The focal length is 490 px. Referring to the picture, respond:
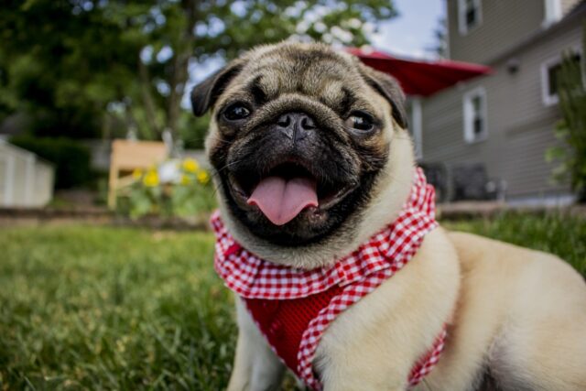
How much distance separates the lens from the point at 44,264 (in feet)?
17.5

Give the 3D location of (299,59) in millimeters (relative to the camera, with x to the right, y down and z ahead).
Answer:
(27, -540, 1946)

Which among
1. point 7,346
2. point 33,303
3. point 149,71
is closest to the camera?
point 7,346

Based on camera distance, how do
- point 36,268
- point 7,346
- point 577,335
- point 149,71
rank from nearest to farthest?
point 577,335, point 7,346, point 36,268, point 149,71

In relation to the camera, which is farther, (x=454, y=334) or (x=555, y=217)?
(x=555, y=217)

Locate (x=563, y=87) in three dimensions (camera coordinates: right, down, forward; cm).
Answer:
(390, -156, 704)

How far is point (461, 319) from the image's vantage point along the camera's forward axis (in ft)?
6.07

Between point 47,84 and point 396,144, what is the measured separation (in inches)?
634

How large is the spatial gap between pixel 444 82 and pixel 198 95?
9093mm

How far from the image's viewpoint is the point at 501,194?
42.1 ft

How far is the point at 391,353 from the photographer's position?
1.63m

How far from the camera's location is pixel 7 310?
340 centimetres

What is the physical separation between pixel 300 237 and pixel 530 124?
12804 mm

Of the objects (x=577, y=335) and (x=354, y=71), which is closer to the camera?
(x=577, y=335)

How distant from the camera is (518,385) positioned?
68.6 inches

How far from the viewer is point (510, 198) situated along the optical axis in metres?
13.3

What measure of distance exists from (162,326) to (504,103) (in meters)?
13.2

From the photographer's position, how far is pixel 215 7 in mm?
13383

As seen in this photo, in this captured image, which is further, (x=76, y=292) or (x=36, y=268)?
(x=36, y=268)

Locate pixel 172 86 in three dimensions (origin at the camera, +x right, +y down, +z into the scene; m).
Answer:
(-3.60, -3.26, 14.60)

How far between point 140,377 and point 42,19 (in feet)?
17.7

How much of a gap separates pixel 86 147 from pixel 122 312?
20496 mm

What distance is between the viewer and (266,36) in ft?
43.7
